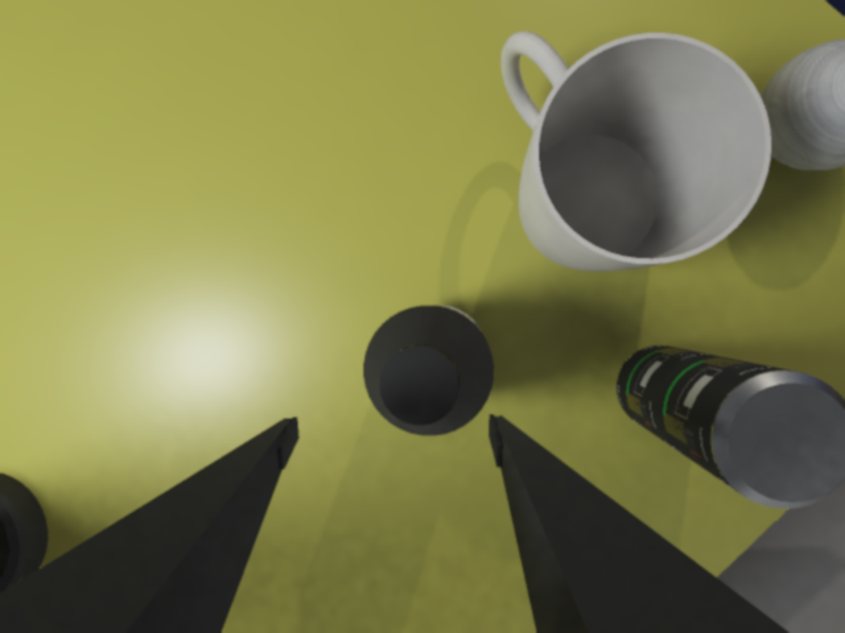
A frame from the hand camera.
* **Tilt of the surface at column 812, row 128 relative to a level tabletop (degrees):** 53 degrees
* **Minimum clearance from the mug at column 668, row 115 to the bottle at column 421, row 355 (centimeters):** 6 cm
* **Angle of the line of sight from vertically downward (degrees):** 5 degrees
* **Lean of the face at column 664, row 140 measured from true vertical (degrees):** 4 degrees
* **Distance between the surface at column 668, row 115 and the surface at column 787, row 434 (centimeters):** 17 cm
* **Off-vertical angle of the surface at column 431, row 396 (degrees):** 90 degrees
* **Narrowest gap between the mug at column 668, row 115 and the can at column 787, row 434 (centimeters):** 5 cm
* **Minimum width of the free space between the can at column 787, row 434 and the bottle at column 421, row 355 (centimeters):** 8 cm
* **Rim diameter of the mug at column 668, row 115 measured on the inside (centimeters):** 9 cm
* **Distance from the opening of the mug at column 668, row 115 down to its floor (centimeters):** 11 cm
